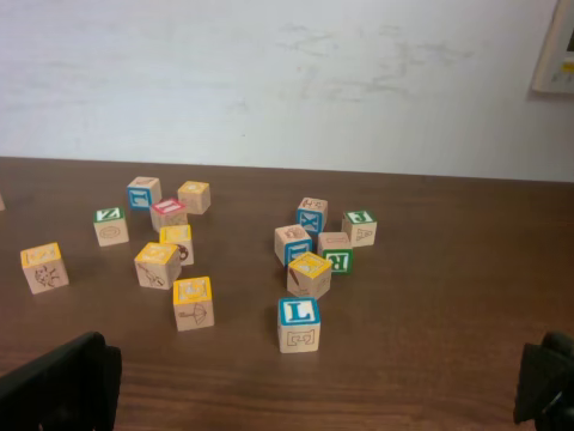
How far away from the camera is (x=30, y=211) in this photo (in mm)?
507

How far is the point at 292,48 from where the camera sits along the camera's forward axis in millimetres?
557

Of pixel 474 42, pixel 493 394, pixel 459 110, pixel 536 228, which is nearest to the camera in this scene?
pixel 493 394

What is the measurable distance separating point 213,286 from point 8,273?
20.8 cm

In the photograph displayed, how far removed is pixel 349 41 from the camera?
21.59 inches

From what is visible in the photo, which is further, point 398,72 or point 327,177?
point 327,177

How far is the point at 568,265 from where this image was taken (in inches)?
16.65

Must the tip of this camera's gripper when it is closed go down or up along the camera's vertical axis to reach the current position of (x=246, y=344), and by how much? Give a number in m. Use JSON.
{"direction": "down", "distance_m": 0.071}

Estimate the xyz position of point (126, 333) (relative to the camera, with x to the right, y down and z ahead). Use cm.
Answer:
(-13.5, 9.9, 33.1)

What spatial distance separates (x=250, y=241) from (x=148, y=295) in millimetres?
131

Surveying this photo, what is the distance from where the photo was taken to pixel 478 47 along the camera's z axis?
1.772ft

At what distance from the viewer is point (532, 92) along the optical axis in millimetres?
563

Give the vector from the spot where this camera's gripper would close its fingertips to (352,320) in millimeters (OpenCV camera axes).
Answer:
(55, 58, 248)

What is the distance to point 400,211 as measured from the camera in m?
0.527

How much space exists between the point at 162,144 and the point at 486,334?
1.741 feet

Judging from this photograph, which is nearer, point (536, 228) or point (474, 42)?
point (536, 228)

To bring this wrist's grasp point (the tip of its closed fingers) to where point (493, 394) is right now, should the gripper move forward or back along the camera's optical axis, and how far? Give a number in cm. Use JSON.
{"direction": "forward", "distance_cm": 18.4}

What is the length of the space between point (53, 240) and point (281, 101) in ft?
1.179

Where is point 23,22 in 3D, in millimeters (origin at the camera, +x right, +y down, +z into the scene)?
(-371, -272, 552)

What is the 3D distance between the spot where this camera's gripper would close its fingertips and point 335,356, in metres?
0.229

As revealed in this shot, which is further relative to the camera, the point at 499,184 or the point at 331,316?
the point at 499,184

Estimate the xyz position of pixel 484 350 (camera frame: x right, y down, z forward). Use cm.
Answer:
(16.4, 11.2, 31.5)

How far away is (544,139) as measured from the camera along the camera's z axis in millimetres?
595

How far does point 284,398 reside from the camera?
0.275m

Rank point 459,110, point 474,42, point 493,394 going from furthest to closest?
point 459,110, point 474,42, point 493,394

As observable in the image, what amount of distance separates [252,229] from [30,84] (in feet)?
1.386

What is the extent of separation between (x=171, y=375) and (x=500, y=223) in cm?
43.9
